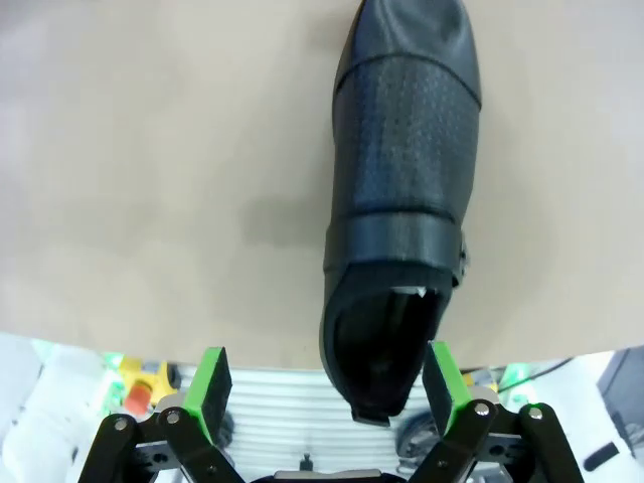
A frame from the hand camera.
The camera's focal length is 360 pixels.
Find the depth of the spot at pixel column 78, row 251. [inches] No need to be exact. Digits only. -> 11
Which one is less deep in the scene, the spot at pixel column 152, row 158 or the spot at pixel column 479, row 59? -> spot at pixel column 479, row 59
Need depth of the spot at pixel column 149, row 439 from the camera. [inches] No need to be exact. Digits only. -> 3
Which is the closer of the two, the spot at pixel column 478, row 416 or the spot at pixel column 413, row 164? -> spot at pixel column 478, row 416
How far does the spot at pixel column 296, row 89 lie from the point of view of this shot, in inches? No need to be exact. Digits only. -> 8
